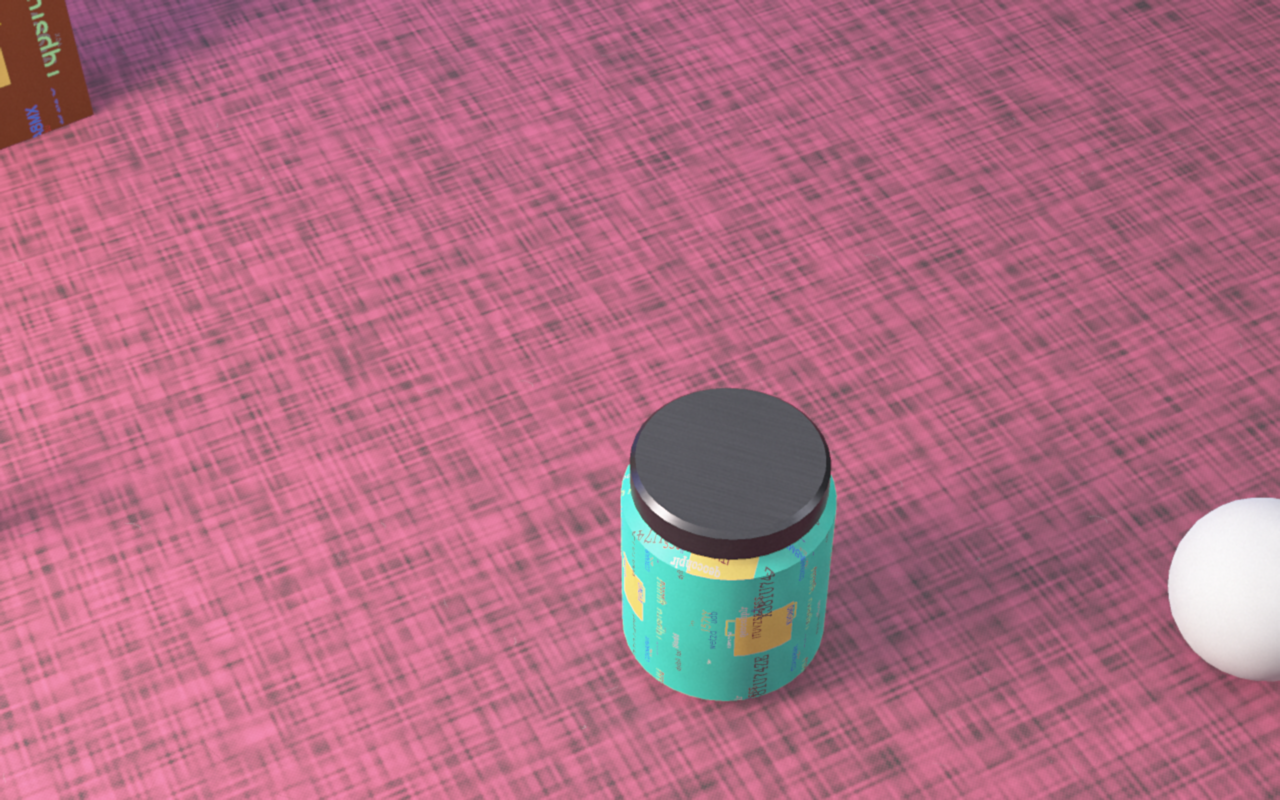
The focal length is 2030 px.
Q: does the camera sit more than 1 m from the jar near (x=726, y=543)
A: no
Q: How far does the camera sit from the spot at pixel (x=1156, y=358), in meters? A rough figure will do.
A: roughly 0.87 m
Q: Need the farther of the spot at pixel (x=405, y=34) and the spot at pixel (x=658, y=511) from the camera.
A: the spot at pixel (x=405, y=34)
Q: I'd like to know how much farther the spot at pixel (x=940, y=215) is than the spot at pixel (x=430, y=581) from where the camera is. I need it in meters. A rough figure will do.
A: roughly 0.14 m
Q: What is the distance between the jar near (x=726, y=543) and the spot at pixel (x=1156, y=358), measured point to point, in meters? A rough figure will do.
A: roughly 0.28 m
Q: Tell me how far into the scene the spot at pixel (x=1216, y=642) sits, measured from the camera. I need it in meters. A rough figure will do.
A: roughly 0.73 m
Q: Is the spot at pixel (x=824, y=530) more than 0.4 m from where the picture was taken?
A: yes
